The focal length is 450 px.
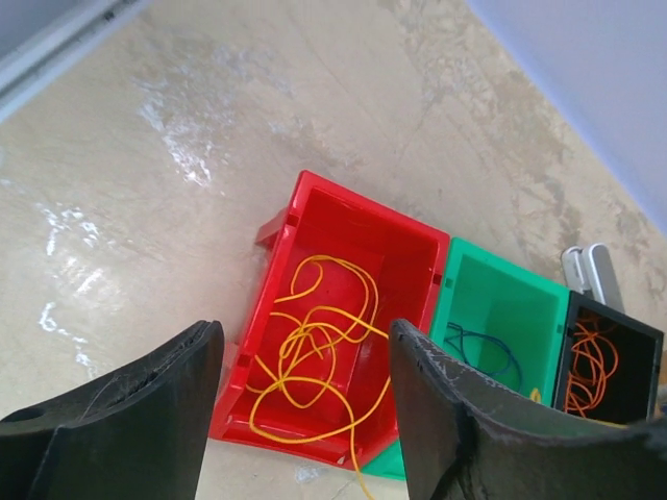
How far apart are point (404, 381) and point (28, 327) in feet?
0.890

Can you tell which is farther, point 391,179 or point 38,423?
point 391,179

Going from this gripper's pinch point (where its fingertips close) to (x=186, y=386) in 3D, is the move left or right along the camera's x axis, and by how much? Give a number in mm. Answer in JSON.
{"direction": "left", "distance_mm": 26}

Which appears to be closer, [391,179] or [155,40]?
[155,40]

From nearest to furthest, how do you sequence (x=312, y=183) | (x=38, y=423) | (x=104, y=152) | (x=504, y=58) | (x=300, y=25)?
(x=38, y=423)
(x=312, y=183)
(x=104, y=152)
(x=300, y=25)
(x=504, y=58)

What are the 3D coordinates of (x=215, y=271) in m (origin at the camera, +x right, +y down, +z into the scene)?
(-0.088, 0.016, 0.334)

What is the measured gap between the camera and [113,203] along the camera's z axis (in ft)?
1.024

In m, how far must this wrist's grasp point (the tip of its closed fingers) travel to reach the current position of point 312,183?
0.154

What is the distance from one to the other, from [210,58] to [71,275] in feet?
0.635

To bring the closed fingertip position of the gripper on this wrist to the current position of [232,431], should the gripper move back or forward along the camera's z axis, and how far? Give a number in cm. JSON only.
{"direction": "forward", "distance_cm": 14.1}

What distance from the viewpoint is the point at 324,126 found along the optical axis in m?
0.384

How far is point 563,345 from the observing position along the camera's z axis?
0.353m

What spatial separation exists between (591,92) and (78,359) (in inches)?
20.99

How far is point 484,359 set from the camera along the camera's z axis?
0.407 metres

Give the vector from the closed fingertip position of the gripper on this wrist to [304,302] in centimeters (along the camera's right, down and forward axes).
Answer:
(-1.3, 1.5, 20.7)

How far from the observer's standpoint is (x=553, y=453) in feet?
0.145

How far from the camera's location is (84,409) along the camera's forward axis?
7.2 centimetres

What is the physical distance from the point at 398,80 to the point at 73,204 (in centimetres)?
29.5

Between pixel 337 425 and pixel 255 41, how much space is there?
0.313 metres

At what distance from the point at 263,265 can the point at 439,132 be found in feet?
0.709

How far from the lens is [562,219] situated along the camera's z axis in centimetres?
48.2

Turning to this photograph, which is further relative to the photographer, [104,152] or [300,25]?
[300,25]

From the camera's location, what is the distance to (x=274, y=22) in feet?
1.240

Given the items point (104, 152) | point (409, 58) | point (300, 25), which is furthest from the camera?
point (409, 58)

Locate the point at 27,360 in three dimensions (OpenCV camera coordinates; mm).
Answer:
(-196, 71, 281)

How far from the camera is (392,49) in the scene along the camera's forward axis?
42.3 cm

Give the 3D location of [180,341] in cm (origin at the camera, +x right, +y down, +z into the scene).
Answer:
(-4.0, 2.4, 11.7)
